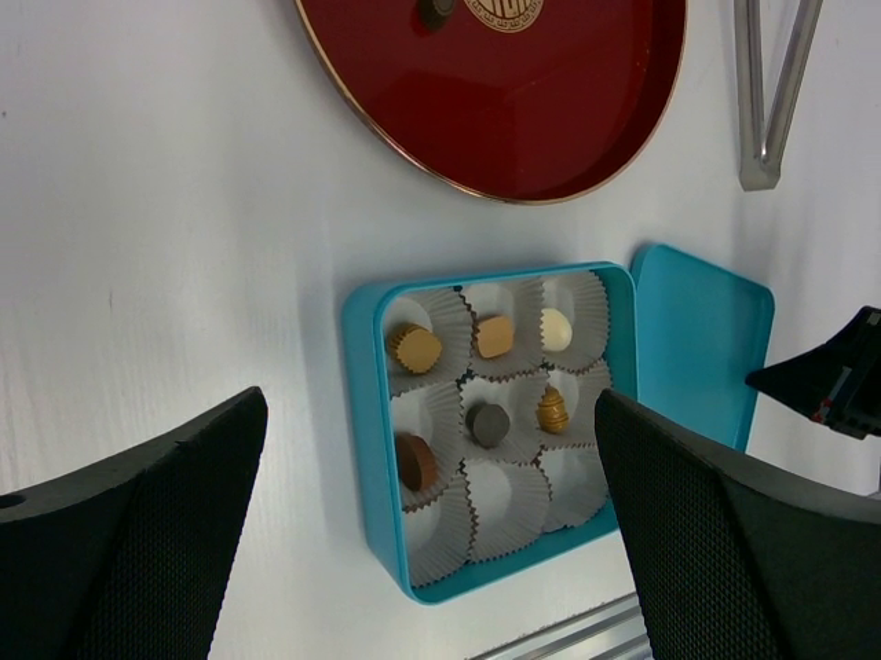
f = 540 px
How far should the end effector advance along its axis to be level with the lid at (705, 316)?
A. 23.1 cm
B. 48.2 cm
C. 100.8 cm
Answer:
A
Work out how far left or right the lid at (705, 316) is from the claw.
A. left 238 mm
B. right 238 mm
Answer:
B
